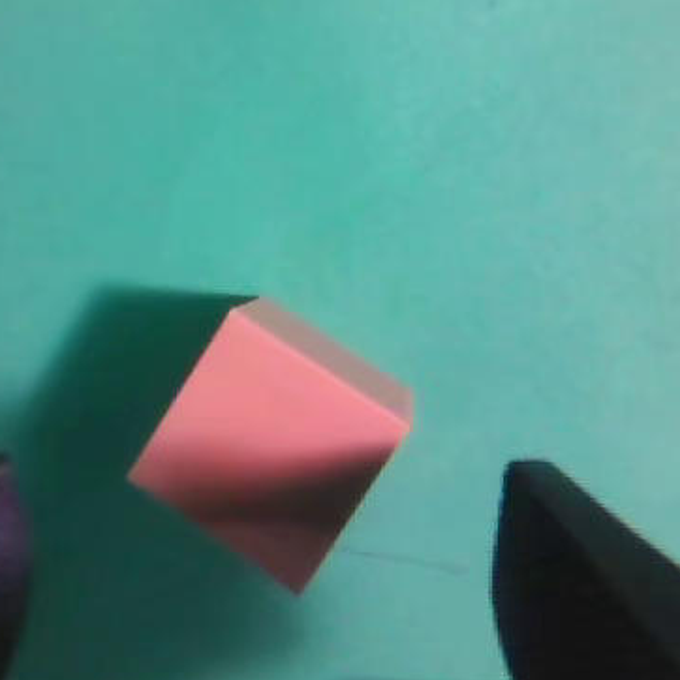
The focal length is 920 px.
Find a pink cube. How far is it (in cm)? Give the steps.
Location: (282, 427)
Endpoints: (187, 383), (361, 497)
Span in pixels = √((361 - 187)² + (497 - 383)²) = 208 px
Actual span ≈ 3.0 cm
Distance = focal length × actual span / span in pixels = 920 × 3.0 / 208 = 13.3 cm
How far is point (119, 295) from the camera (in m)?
0.168
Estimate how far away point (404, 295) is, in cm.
15.9
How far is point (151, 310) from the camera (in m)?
0.167
